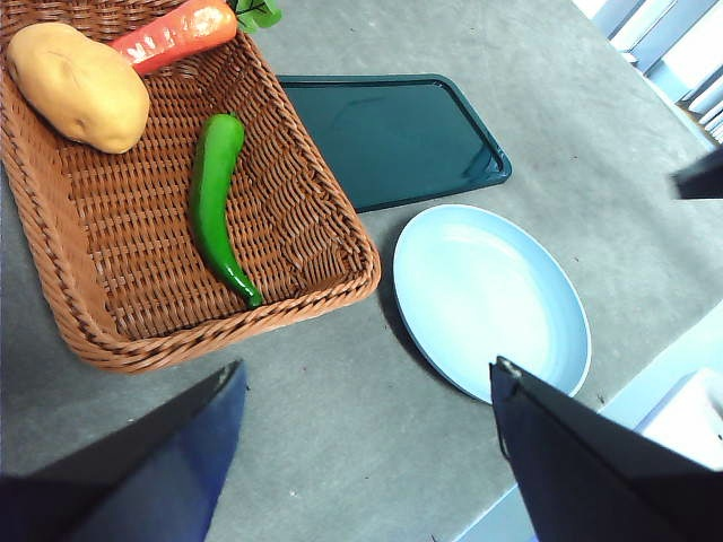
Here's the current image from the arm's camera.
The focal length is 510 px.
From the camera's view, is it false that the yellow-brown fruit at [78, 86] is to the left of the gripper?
no
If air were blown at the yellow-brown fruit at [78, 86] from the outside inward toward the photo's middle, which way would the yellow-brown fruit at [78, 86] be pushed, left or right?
right
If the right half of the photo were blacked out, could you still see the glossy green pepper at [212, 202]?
yes
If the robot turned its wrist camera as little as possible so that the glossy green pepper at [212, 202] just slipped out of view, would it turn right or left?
right
